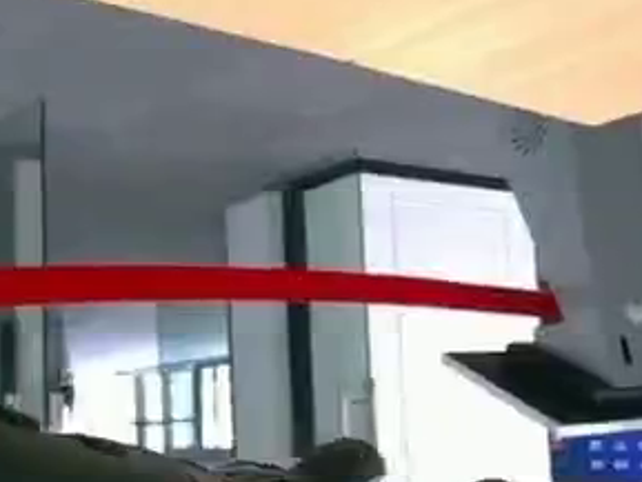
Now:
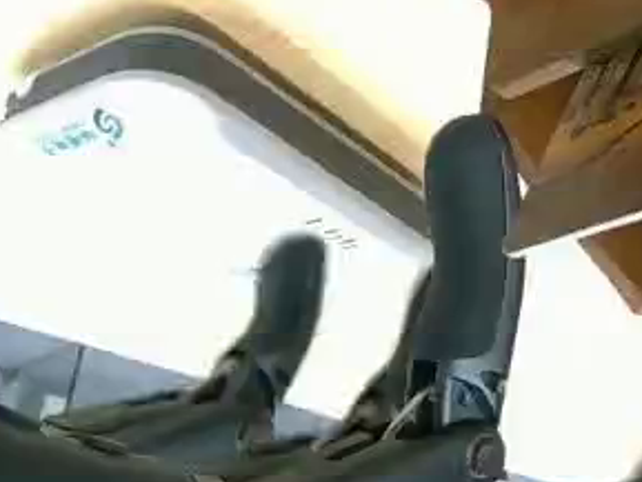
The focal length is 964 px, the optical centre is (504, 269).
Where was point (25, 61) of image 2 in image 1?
out of view
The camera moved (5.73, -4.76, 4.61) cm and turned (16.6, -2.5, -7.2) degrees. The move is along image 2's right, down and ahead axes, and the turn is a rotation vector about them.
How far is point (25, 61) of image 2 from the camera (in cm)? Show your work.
In image 1: out of view, so can't triangulate
Estimated depth: about 27.9 cm
